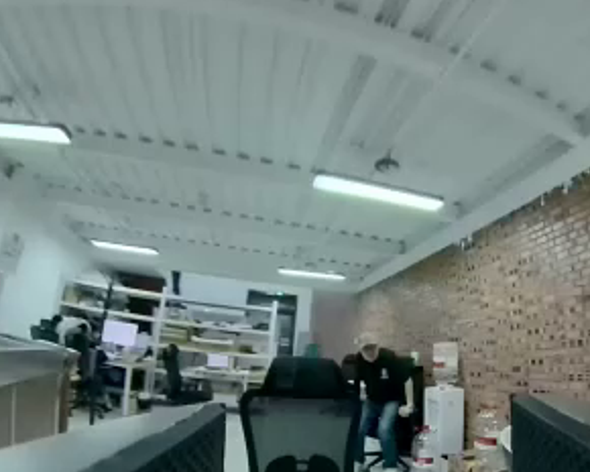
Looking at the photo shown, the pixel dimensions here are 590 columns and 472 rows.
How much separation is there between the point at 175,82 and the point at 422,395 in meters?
3.76

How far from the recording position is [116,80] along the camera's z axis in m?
2.28

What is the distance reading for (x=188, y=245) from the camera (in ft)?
18.78

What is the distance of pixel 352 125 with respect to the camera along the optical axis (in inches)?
95.26

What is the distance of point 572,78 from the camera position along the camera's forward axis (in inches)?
55.17

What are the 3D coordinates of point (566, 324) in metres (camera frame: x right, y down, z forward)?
(1.898, 0.641, 1.575)

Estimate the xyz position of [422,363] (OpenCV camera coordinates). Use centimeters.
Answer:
(155.7, 163.9, 346.0)

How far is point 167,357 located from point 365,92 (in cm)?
418.5

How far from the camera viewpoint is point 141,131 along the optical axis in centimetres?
289.2

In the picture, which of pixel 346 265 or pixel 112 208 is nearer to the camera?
pixel 112 208

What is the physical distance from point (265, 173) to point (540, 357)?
2986 millimetres

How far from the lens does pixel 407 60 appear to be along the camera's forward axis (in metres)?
1.53

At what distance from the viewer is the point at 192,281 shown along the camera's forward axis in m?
5.76

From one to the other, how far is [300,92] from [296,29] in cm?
68.2

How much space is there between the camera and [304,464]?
108.8 centimetres

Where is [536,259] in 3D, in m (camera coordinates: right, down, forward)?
(1.934, 0.181, 1.980)

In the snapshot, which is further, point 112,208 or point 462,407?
point 112,208

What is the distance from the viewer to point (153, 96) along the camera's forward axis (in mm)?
2432

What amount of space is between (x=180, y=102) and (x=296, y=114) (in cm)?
96.4

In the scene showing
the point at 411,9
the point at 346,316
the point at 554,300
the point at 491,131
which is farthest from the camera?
the point at 346,316

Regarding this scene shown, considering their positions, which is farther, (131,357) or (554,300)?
(131,357)

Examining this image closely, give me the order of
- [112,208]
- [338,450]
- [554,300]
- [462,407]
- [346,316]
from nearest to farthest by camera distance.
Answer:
[338,450] < [554,300] < [462,407] < [112,208] < [346,316]

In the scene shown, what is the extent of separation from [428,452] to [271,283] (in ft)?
13.27
